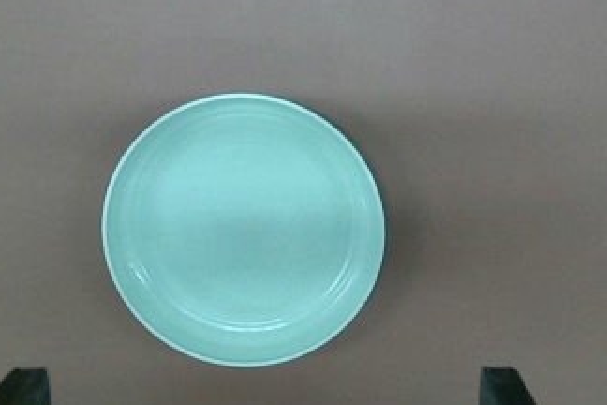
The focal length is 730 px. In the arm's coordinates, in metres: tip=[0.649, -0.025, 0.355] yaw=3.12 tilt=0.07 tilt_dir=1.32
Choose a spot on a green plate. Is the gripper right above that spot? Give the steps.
Green plate: at (242, 209)
Spot straight below the gripper: (306, 120)
Gap right in the image ≈ -0.049 m
Gap up in the image ≈ -0.066 m
Image right, in the arm's axes = (cos(yaw), sin(yaw)) = (cos(3.12), sin(3.12)) = (-1.000, 0.022)
Image up, in the arm's axes = (-sin(yaw), cos(yaw)) = (-0.022, -1.000)
Move = gap right · image right + gap up · image up = -0.049 · (-1.000, 0.022) + (-0.066) · (-0.022, -1.000) = (0.050, 0.065) m
Goal = tip + move = (0.649, -0.025) + (0.050, 0.065) = (0.699, 0.040) m
Distance to move = √(0.050² + 0.065²) = 0.082 m
Lined up (within 0.02 m)? 0.082 ≥ 0.02, so no
